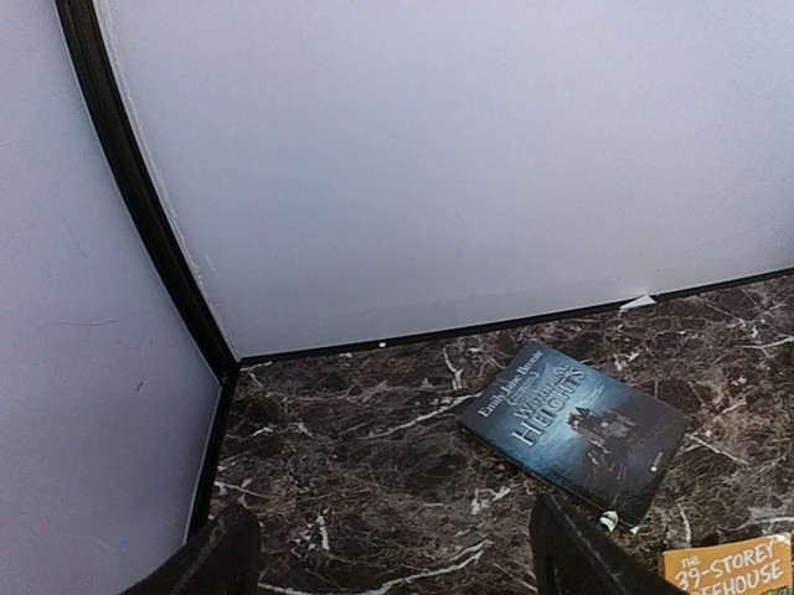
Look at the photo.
Question: The dark-blue book: how far in front of the fingers, along the direction the hand points (inches)? Tell me briefly. Don't guess: give N/A if it isn't shown.
Answer: Still 9.7 inches.

